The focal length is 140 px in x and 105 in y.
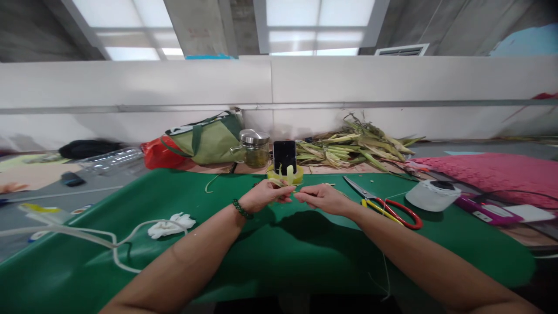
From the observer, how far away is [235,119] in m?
0.573

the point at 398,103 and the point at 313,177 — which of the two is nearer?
the point at 313,177

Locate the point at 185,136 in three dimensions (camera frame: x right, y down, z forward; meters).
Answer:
(-0.303, -0.098, 0.450)

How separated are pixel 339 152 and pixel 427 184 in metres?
0.294

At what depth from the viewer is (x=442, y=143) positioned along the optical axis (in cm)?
83.4

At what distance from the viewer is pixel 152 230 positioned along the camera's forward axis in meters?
0.289

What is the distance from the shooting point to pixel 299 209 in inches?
13.70

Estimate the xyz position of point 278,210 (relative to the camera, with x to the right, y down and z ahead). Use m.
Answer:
(0.005, 0.175, 0.349)

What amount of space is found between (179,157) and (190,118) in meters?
0.246

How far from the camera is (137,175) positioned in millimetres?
529

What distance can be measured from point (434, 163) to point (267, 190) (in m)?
0.667

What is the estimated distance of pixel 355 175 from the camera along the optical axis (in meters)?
0.488

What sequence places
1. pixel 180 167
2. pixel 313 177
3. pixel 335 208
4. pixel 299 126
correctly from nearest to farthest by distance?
1. pixel 335 208
2. pixel 313 177
3. pixel 180 167
4. pixel 299 126

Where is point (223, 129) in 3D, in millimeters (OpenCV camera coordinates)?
(-192, -140, 490)

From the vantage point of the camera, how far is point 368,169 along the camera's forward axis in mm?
542

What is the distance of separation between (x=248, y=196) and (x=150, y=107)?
0.723 meters

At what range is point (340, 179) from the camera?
46.3 centimetres

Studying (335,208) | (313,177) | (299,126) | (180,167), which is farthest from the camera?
(299,126)

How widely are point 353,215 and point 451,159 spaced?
594mm

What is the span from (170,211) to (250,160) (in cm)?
30.1

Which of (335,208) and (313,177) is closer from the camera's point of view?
(335,208)

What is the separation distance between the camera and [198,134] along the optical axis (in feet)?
1.409

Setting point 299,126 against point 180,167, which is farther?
point 299,126
